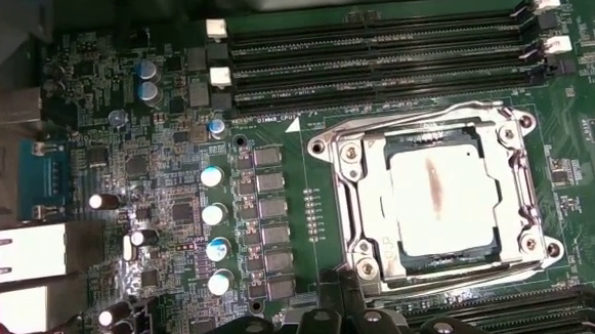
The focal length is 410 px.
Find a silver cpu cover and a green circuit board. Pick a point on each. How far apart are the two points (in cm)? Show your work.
Silver cpu cover: pixel (440, 214), depth ~ 16.4 cm
Green circuit board: pixel (586, 138), depth ~ 18.2 cm
Gap in the image plane ~ 7.8 cm
Depth gap = 18.2 - 16.4 = 1.8 cm
Total distance = sqrt(gap in the image plane**2 + depth gap**2) = sqrt(7.8**2 + 1.8**2) = 8.0 cm
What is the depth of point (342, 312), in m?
0.115
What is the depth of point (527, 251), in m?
0.164
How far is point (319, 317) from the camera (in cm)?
10.8
